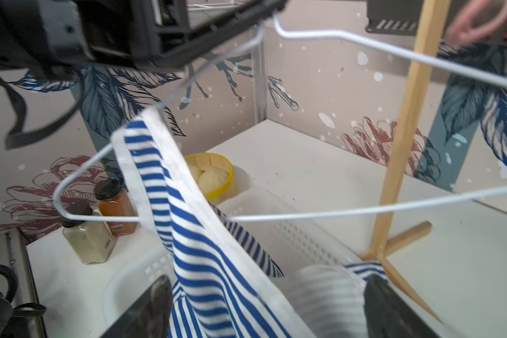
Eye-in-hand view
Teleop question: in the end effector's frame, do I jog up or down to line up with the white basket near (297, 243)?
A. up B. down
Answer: B
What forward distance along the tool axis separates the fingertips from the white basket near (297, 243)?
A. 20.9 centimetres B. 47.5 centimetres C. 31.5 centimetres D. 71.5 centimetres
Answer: A
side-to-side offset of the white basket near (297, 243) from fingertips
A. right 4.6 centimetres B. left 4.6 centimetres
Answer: A
